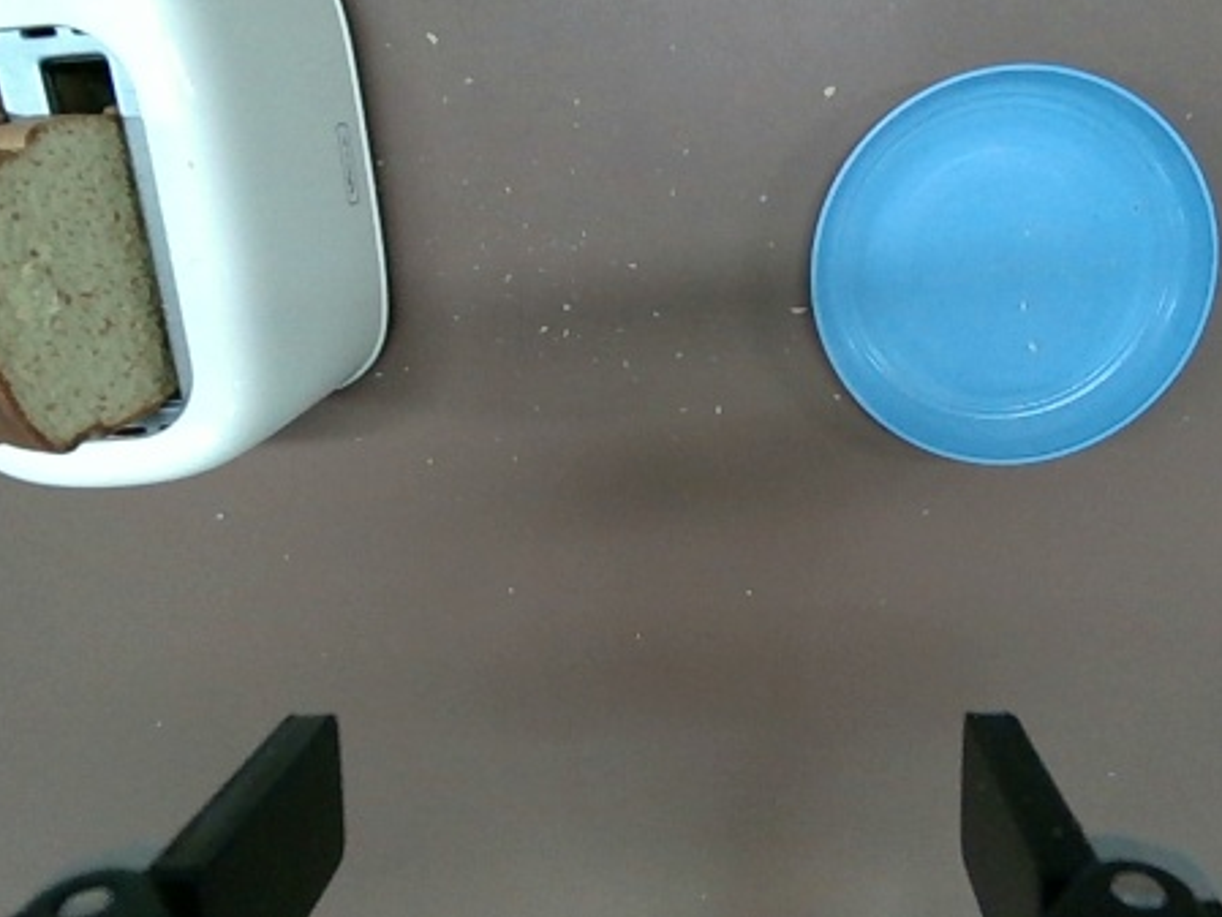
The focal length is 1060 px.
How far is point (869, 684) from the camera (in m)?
0.601
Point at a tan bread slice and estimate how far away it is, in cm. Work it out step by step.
Pixel: (34, 251)
Opposite edges: (2, 129), (72, 448)
Size in pixels = sqrt((72 - 2)^2 + (448 - 129)^2) = 327 px
Actual size ≈ 10.6 cm
Distance from the camera = focal length * actual size / size in pixels = 1060 * 10.6 / 327 = 34.4 cm
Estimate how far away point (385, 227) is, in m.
0.539
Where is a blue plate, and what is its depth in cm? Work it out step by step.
Pixel: (1019, 246)
Opposite edges: (868, 410), (1160, 118)
Size in pixels = sqrt((1160 - 868)^2 + (410 - 118)^2) = 413 px
Actual size ≈ 19.9 cm
Distance from the camera = focal length * actual size / size in pixels = 1060 * 19.9 / 413 = 51.1 cm
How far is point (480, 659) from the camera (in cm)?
60.2
